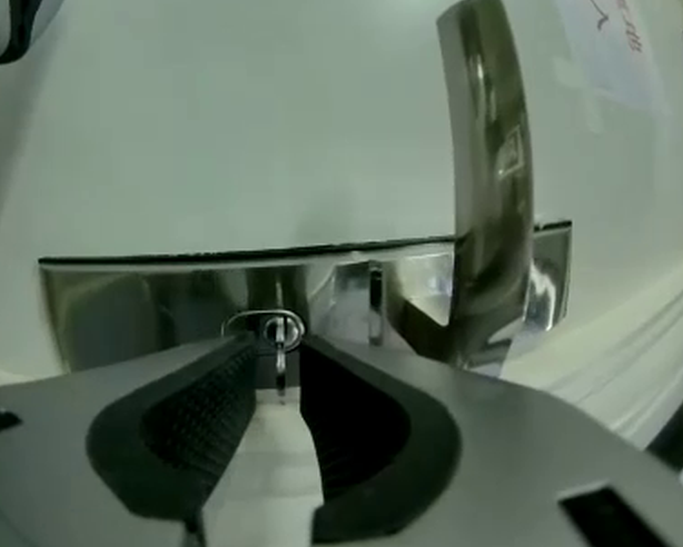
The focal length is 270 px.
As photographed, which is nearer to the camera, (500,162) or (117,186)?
(500,162)

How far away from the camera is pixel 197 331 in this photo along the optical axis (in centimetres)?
12.5

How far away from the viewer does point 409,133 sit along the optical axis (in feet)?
0.438

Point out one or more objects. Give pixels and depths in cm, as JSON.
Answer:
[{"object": "handle", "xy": [485, 168], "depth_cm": 7.7}, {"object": "small key", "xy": [280, 333], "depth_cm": 14.0}, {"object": "plate", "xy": [131, 302], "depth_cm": 11.3}]

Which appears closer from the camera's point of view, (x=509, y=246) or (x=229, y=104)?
(x=509, y=246)

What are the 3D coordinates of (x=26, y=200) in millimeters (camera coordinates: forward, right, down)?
(89, -175, -30)

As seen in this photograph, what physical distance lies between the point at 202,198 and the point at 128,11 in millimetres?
121

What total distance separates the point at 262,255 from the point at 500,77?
11.8cm

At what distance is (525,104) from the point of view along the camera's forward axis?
0.219ft

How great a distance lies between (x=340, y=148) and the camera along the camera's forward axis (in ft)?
0.416

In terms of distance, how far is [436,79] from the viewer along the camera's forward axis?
0.130m

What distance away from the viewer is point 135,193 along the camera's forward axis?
0.352 ft

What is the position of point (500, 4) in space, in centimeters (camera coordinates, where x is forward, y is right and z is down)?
(5.8, 5.6, -7.8)

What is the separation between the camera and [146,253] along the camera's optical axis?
116 mm

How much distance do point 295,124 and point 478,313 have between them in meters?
0.111

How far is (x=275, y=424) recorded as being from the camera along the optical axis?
0.135 metres

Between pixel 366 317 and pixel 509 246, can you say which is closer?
pixel 509 246

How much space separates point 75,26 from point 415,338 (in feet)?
0.847
